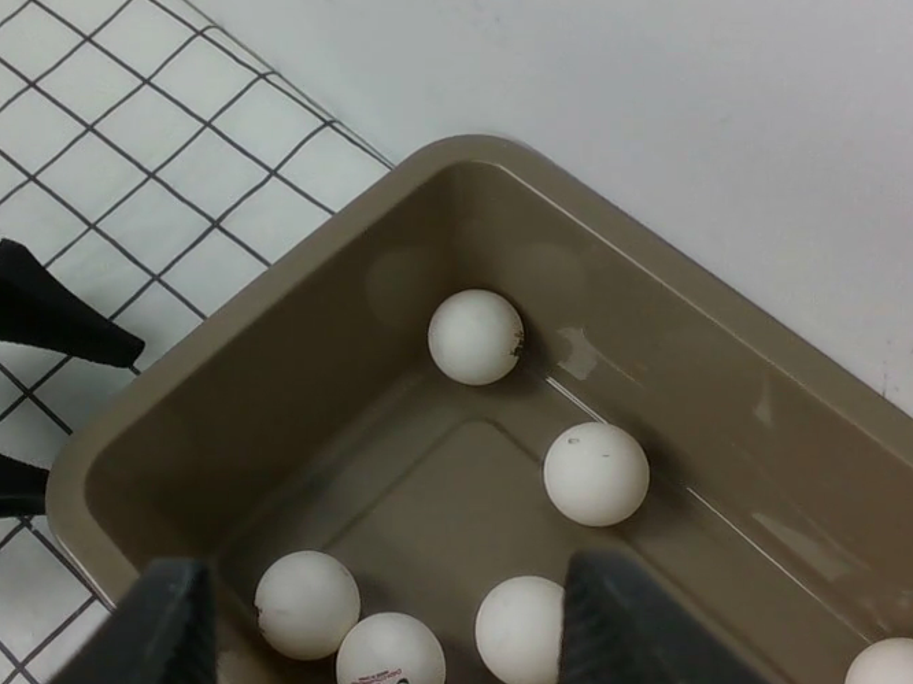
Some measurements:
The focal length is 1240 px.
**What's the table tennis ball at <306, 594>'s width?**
0.037 m

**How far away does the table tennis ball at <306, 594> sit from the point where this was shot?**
0.457 m

